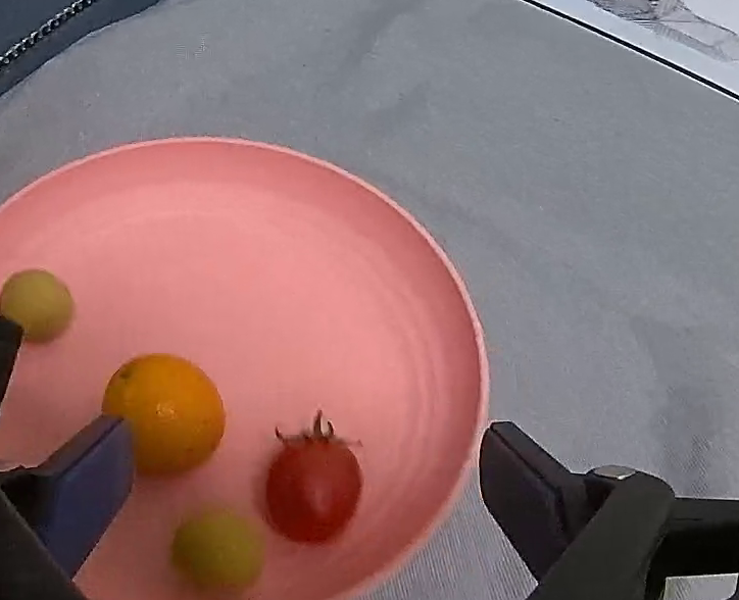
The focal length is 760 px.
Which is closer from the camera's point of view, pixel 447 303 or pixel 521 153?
pixel 447 303

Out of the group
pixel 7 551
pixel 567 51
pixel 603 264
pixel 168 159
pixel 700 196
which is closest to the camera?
pixel 7 551

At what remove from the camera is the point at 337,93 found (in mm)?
377

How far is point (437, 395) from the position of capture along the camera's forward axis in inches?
10.56

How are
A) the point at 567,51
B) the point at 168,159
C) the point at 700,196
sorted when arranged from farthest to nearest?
the point at 567,51 > the point at 700,196 > the point at 168,159

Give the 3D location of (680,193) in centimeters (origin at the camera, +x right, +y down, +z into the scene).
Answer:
(16.1, -5.3, 36.9)

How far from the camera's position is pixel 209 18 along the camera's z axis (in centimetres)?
38.2

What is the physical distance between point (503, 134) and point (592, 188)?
5.3 cm

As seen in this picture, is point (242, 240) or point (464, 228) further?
point (464, 228)

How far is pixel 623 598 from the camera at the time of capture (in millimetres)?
69

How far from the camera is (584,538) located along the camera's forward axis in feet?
0.266

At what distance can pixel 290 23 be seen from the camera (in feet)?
1.305

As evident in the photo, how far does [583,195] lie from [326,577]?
224 millimetres

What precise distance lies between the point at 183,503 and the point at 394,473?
7.0 centimetres

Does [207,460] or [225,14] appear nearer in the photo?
[207,460]

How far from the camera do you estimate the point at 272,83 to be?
37.1cm

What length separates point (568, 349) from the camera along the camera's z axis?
30.3 cm

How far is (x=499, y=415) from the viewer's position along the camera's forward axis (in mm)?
280

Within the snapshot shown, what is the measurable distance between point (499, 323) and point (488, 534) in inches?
3.53

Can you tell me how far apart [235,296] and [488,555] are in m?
0.134

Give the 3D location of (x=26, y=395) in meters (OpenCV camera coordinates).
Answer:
(-0.120, 0.035, 0.249)

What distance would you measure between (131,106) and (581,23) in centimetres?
28.8

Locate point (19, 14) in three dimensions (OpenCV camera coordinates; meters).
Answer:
(-0.162, -0.133, 0.313)
